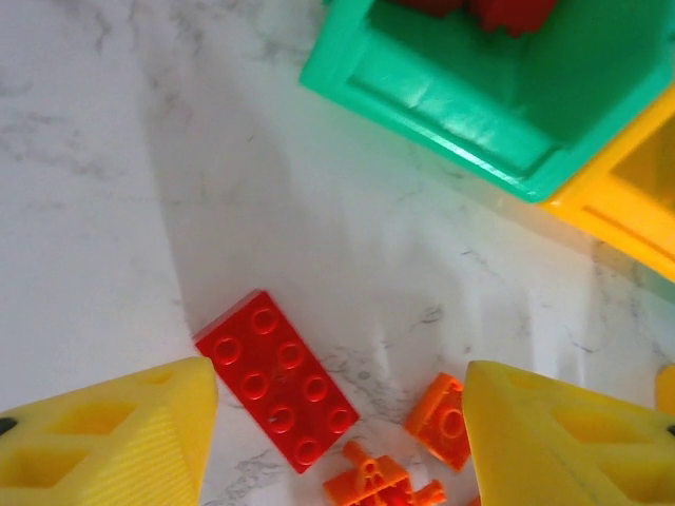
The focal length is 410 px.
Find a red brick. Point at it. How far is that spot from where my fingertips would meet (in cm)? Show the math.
Where the fingertips would meet: at (340, 379), depth ≈ 9.5 cm
Red brick: at (276, 377), depth ≈ 14.8 cm
Forward = object depth − fingertip depth = 14.8 − 9.5 = 5.3 cm
Right of the fingertips ≈ -2.2 cm
Down from the fingertips ≈ 1.6 cm
Distance = √(forward² + right² + down²) = √(5.3² + (-2.2)² + 1.6²) = 6.0 cm
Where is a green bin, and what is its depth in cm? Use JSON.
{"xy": [454, 105], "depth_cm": 15.7}
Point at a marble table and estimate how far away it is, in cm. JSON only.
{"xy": [96, 190], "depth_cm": 14.9}
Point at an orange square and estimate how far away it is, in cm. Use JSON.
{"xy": [442, 421], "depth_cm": 18.3}
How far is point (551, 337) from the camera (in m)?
0.226
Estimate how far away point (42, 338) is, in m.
0.140
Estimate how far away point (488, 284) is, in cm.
21.2
